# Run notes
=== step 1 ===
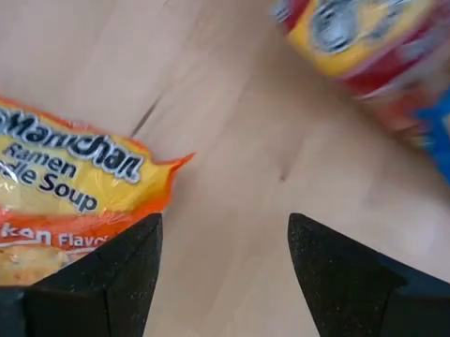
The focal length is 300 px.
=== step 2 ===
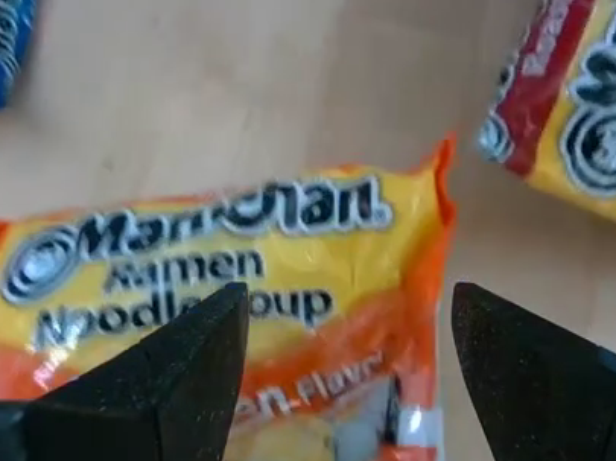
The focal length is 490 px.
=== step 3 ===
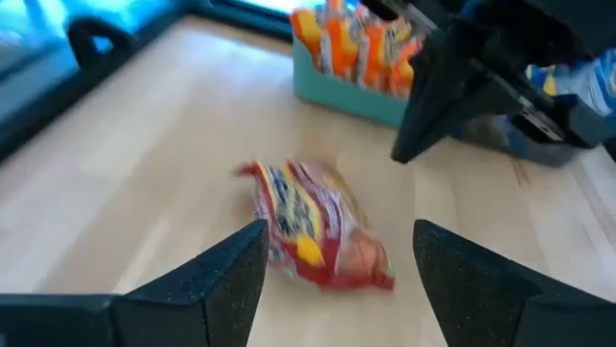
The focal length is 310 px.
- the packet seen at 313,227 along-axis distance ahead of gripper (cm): 11.0
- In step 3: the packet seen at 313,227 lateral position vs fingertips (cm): left 0.9
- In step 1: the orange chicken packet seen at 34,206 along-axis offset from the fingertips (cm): 2.2
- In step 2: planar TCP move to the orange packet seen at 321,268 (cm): left 0.6, up 0.6
